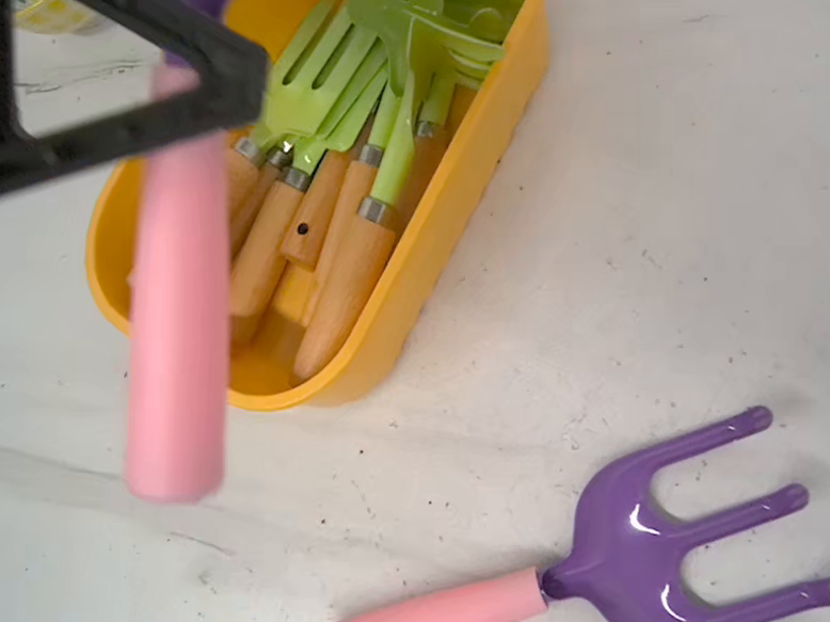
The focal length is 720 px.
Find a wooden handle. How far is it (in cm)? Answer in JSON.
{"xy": [302, 243], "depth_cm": 35.2}
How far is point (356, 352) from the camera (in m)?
0.291
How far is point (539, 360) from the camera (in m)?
0.328
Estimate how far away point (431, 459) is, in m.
0.333
